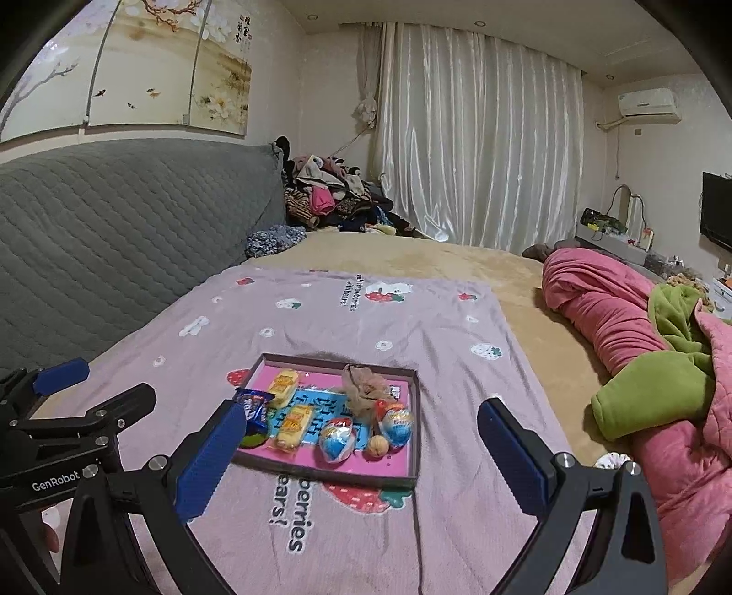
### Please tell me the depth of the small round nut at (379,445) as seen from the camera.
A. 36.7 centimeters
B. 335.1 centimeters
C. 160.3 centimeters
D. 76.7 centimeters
A. 36.7 centimeters

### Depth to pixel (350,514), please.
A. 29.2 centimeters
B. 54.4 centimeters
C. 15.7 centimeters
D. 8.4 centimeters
A. 29.2 centimeters

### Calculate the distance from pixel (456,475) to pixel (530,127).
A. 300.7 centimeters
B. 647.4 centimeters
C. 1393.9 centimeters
A. 300.7 centimeters

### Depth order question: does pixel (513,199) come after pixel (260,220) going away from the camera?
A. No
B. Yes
B. Yes

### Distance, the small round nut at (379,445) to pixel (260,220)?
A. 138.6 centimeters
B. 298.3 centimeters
A. 138.6 centimeters

